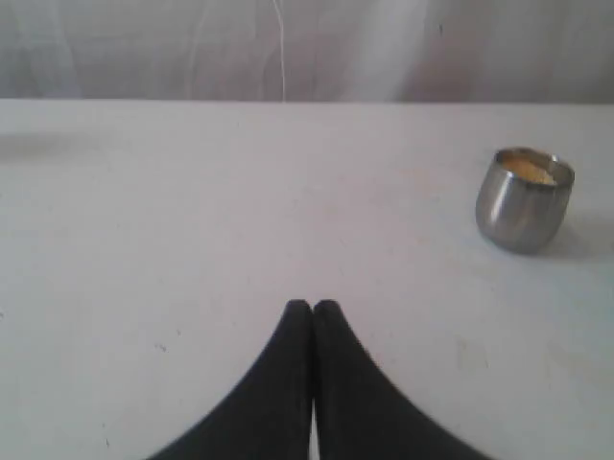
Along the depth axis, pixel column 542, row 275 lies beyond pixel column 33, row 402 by 12.8 cm.
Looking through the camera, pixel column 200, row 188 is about 49.8 cm away.
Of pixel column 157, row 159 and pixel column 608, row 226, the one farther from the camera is pixel column 157, row 159.
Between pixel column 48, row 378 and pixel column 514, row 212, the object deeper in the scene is pixel column 514, row 212.
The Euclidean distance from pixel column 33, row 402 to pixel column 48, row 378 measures 1.7 cm.
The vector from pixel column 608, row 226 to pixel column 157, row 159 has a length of 48.5 cm.
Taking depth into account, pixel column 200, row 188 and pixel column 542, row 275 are 33.5 cm apart.
